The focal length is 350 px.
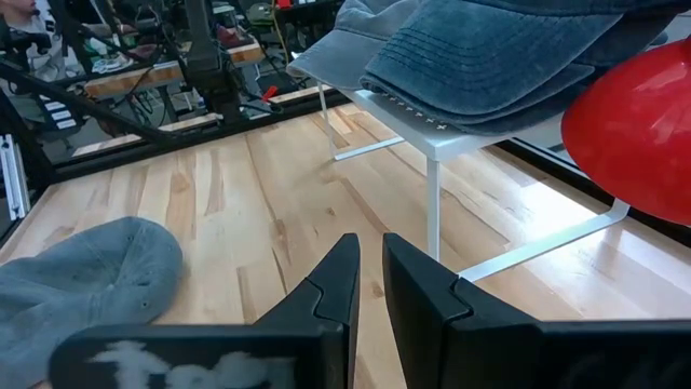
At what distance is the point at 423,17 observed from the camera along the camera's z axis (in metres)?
0.247

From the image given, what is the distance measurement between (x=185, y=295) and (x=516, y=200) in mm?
395

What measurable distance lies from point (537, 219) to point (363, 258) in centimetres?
19.9

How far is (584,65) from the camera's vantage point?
0.235 metres

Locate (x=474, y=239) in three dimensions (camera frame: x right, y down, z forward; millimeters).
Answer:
(143, 49, 378)

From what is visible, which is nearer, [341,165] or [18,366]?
[18,366]

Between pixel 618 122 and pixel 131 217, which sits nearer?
pixel 618 122

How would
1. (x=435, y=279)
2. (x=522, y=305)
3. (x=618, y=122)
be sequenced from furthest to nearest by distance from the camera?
(x=522, y=305), (x=618, y=122), (x=435, y=279)

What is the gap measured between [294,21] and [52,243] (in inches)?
187.04

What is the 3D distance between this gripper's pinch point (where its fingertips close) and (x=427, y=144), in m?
0.154

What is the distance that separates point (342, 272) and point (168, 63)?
6.264ft

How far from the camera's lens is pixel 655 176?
18.4 centimetres

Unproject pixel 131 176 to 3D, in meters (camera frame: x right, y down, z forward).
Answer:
(-0.388, -0.032, 0.640)

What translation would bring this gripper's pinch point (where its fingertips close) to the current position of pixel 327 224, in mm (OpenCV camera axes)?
(-29, 19, 328)

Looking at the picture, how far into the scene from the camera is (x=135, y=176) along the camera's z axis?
2.091 ft

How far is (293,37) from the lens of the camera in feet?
15.389

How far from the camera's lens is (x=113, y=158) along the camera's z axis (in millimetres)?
688

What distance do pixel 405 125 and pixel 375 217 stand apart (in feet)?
0.606

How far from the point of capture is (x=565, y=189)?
0.425 metres

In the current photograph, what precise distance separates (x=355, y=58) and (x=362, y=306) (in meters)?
0.231

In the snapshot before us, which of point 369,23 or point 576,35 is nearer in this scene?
point 576,35

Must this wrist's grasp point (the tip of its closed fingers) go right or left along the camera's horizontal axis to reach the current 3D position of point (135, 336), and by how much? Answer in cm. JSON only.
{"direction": "left", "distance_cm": 3.1}

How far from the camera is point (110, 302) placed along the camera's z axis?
13.61 inches

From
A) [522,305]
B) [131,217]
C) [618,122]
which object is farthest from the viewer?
[131,217]

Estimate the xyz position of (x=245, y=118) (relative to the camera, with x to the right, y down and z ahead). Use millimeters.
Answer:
(-205, -160, 744)

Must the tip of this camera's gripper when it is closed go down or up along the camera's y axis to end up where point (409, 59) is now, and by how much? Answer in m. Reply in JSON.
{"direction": "up", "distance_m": 0.109}

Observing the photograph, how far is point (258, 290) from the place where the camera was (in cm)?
36.3
